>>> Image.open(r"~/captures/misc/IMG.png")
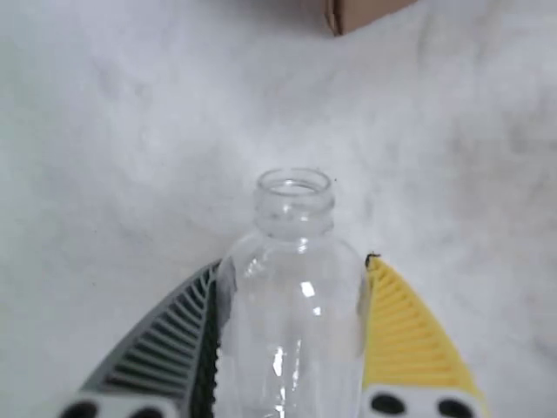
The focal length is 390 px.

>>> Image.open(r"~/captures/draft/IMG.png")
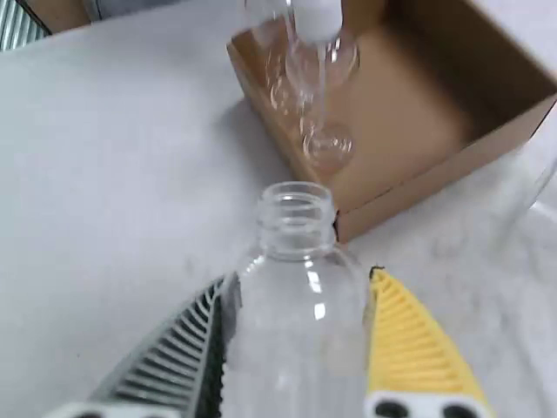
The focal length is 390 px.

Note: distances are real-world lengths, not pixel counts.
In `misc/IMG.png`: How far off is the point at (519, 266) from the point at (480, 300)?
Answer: 18 mm
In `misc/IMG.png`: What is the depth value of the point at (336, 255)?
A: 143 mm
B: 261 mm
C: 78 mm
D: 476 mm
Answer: A
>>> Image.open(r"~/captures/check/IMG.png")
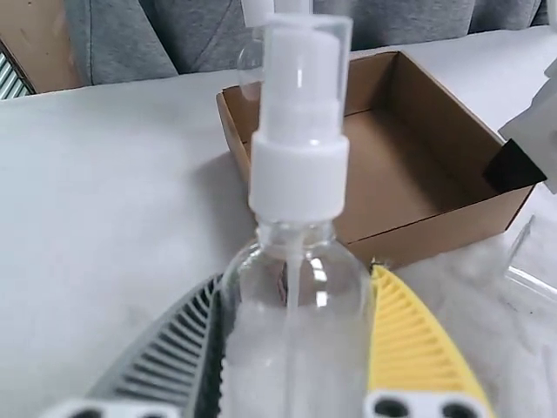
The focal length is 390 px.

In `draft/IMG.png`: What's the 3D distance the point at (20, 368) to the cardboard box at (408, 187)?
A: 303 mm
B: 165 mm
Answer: A
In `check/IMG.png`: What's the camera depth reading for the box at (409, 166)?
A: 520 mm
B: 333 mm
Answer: B
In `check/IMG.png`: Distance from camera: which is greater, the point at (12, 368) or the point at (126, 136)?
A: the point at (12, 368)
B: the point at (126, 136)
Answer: B
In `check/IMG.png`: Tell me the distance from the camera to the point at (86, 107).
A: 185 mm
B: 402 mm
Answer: B
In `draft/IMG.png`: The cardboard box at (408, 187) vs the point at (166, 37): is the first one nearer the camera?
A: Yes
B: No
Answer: A
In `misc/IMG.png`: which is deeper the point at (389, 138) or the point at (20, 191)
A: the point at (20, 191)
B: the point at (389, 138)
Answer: A
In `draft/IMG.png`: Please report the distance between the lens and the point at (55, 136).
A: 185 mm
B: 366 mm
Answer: B
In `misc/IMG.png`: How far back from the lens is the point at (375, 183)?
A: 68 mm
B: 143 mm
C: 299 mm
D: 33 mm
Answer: B
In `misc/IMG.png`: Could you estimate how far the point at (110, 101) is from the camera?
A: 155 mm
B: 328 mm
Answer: A
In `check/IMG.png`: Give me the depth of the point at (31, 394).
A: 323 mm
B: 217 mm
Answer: B
